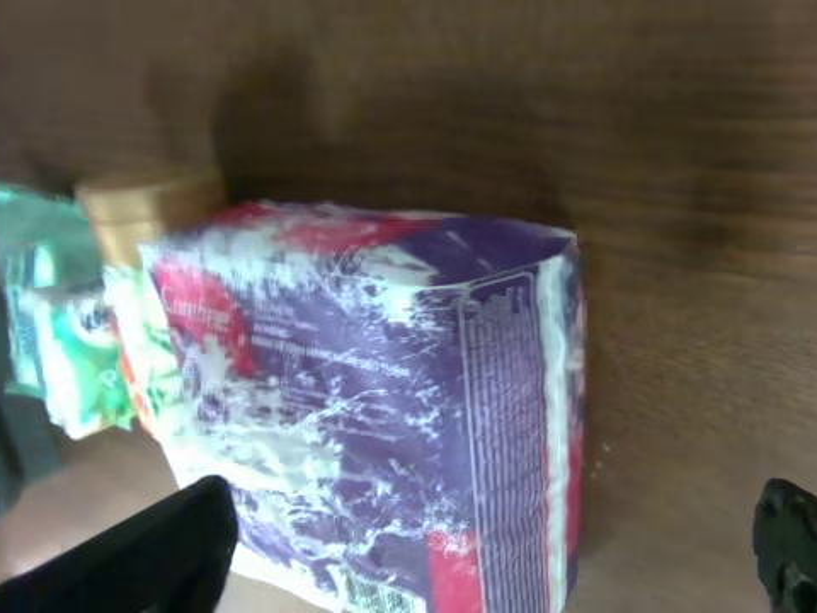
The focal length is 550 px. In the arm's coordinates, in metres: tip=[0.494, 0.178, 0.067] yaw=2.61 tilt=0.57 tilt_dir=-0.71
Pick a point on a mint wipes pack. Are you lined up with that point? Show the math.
Mint wipes pack: pixel (63, 341)
Where the gripper would land: (629, 361)
Offset right in the image: about -0.248 m
Offset up in the image: about -0.034 m (as if seen from straight overhead; perspective puts the point's pixel above the landing spot)
Image right, in the arm's axes = (cos(yaw), sin(yaw)) = (cos(2.61), sin(2.61)) = (-0.862, 0.507)
Image up, in the arm's axes = (-sin(yaw), cos(yaw)) = (-0.507, -0.862)
Move = offset right * image right + offset up * image up = -0.248 * (-0.862, 0.507) + (-0.034) * (-0.507, -0.862) = (0.231, -0.096) m
Target = tip + move = (0.494, 0.178) + (0.231, -0.096) = (0.725, 0.082) m
Distance to move = sqrt(0.231^2 + (-0.096)^2) = 0.250 m
Lined up (within 0.02 m)? 0.250 >= 0.02, so no
